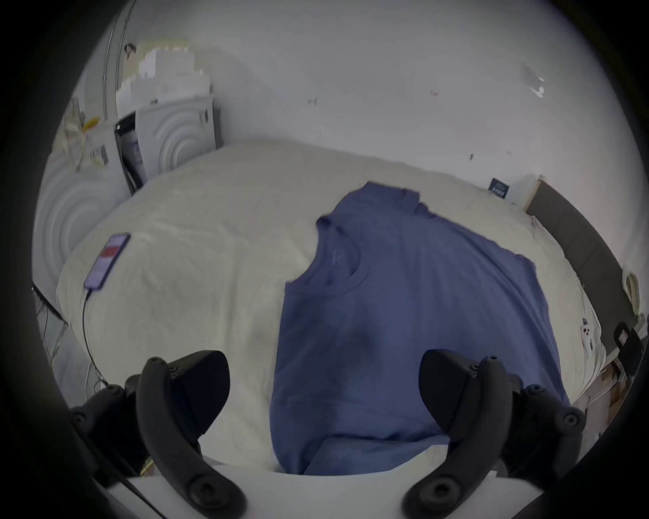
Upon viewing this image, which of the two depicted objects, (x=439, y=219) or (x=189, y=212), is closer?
(x=189, y=212)

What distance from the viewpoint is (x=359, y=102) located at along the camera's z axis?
787mm

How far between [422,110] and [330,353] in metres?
1.18

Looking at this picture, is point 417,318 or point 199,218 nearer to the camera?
point 417,318

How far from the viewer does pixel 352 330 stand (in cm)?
22.9

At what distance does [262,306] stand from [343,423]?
0.18 metres

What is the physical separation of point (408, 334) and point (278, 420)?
19.2 cm

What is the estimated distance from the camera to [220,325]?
215 millimetres

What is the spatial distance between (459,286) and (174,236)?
0.57 metres

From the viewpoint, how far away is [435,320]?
0.808 ft

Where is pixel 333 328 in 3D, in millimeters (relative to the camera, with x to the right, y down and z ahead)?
(11, 85, 229)

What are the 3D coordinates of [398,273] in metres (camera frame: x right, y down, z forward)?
(0.121, 0.023, 0.303)

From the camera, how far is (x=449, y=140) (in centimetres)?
80.4

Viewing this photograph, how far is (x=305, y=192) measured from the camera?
474 mm

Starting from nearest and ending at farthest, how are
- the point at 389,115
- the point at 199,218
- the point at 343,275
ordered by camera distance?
1. the point at 343,275
2. the point at 199,218
3. the point at 389,115

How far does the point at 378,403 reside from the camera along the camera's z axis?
170 mm

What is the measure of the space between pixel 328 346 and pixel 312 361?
2.7 cm

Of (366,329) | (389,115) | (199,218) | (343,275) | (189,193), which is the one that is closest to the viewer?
(366,329)

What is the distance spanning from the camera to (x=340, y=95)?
776 mm

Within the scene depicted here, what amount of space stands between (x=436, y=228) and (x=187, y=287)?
20.86 inches

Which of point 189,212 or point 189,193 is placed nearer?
point 189,212

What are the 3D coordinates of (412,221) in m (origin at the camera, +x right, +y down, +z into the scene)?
(0.209, -0.093, 0.421)

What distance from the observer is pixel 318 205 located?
1.423ft
